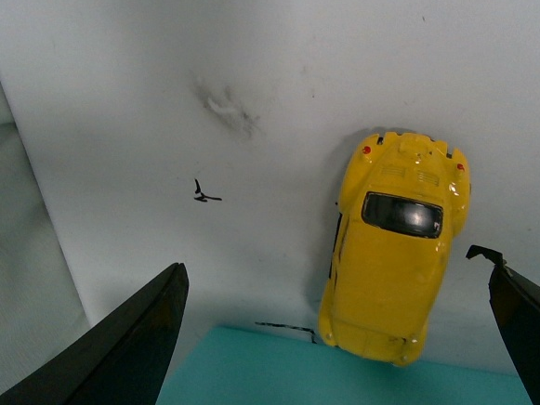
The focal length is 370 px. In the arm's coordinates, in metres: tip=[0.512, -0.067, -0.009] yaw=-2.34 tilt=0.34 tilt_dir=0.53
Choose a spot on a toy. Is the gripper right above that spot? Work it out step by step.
Toy: pixel (405, 190)
Where the gripper would land: (351, 213)
Gap right in the picture ≈ 0.016 m
Gap up in the picture ≈ 0.010 m
Picture right, in the arm's axes = (cos(yaw), sin(yaw)) = (cos(-2.34), sin(-2.34)) = (-0.696, -0.718)
Picture up, in the arm's axes = (-sin(yaw), cos(yaw)) = (0.718, -0.696)
Move = gap right · picture right + gap up · picture up = 0.016 · (-0.696, -0.718) + 0.010 · (0.718, -0.696) = (-0.004, -0.018) m
Target = tip + move = (0.512, -0.067) + (-0.004, -0.018) = (0.508, -0.085) m
Length of the move = √((-0.004)² + (-0.018)²) = 0.018 m
Lined up (within 0.02 m)? 0.018 < 0.02, so yes
